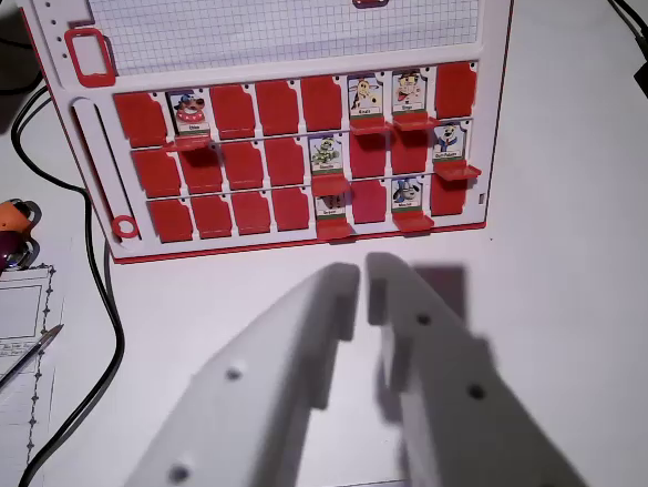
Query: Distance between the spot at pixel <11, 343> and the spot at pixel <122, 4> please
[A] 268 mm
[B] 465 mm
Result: A
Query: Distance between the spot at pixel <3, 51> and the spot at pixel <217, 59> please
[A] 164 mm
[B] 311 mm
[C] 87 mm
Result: B
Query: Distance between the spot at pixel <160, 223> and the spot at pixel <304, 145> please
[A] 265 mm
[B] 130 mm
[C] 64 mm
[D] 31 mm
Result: B
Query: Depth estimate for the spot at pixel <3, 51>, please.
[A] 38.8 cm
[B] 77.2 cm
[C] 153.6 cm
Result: A
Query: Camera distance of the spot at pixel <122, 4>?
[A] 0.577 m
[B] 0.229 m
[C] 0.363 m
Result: B
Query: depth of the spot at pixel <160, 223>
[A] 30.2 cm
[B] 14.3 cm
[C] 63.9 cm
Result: A
